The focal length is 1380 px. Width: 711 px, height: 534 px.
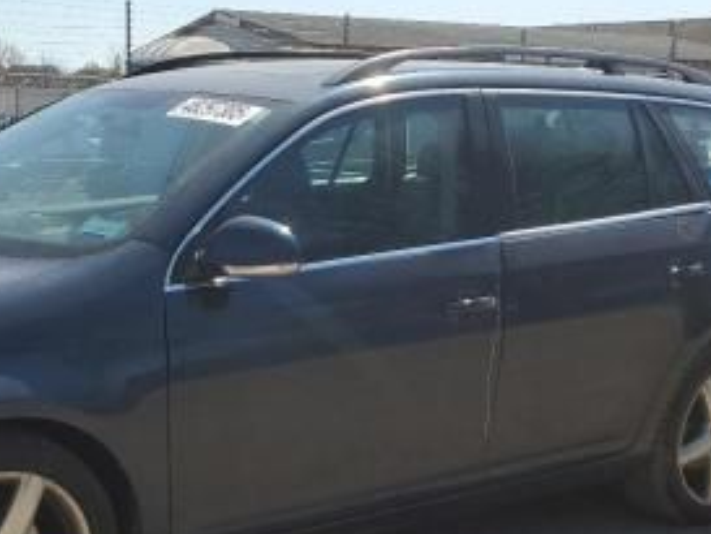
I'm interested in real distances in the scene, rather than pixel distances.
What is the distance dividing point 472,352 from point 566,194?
740mm

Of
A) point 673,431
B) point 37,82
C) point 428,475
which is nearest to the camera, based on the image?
point 428,475

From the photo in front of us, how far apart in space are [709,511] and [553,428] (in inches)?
38.3

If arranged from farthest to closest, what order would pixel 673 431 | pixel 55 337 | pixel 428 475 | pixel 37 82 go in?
pixel 37 82 → pixel 673 431 → pixel 428 475 → pixel 55 337

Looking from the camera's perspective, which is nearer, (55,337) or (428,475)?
(55,337)

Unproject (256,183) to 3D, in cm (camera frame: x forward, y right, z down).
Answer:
(405, -29, -24)

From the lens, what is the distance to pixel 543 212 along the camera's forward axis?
4.77 metres

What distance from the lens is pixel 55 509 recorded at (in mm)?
3604

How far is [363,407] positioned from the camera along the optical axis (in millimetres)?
4200

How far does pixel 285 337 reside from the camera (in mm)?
3999

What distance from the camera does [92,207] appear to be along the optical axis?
4.12 meters

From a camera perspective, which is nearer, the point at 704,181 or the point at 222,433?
the point at 222,433

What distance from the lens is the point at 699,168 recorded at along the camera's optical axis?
5.42m

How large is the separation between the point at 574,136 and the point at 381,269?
1.08 metres

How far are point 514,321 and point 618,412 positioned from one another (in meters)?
0.68

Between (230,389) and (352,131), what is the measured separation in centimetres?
94

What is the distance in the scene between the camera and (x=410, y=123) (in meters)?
4.50

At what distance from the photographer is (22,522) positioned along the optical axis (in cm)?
350

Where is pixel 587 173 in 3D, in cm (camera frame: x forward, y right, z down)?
(499, 79, -32)

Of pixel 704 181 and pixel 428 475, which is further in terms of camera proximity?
pixel 704 181

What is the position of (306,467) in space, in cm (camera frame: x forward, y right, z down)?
(409, -14, 60)

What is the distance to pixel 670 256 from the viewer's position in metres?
5.12

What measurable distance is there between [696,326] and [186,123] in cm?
204
